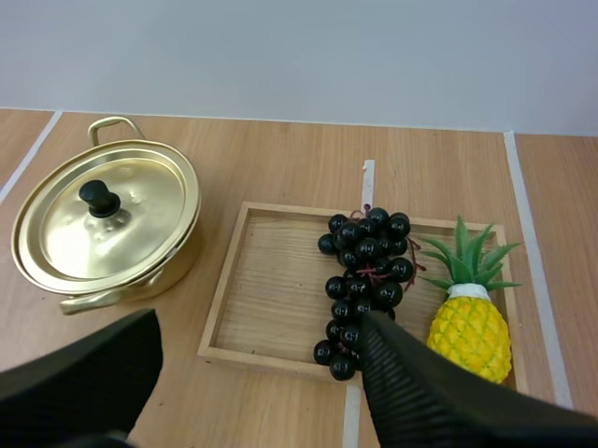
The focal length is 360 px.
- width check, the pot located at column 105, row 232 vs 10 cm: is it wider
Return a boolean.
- True
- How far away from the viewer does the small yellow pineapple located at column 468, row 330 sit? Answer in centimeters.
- 25.8 cm.
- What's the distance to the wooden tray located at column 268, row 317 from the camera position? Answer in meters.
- 0.334 m.
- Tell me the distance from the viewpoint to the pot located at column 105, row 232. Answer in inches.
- 12.4 in.
